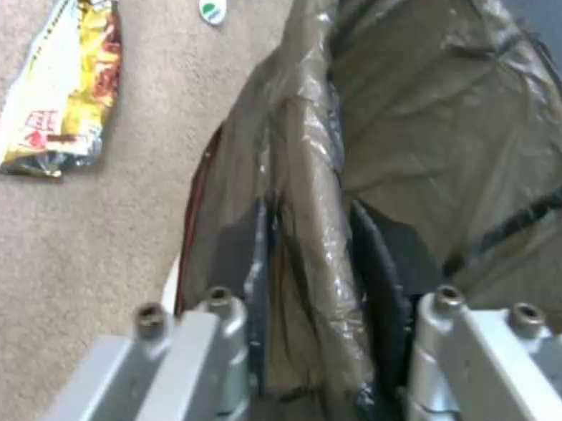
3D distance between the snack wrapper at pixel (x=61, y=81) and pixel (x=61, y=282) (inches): 4.7
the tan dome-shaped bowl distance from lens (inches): No tan dome-shaped bowl visible.
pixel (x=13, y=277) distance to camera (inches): 9.2
